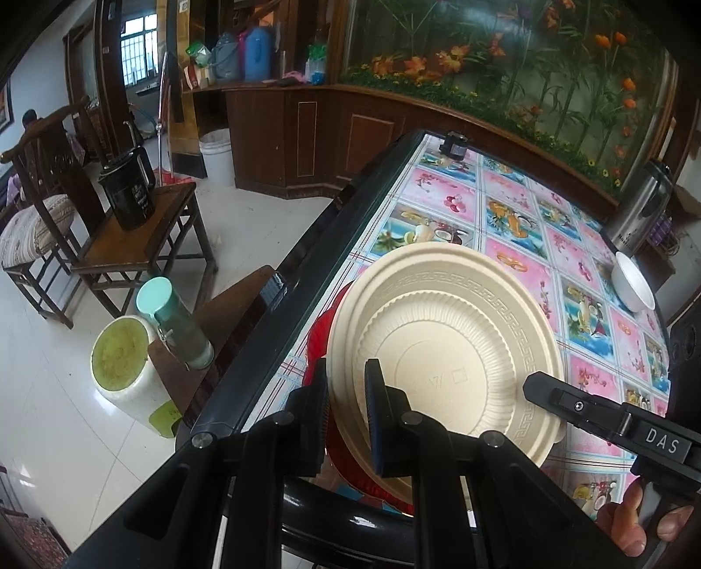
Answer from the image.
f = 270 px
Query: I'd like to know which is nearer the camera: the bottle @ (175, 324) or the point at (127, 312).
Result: bottle @ (175, 324)
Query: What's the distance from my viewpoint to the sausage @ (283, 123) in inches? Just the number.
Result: Not in frame
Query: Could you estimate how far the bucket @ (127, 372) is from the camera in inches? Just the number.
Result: 19.7
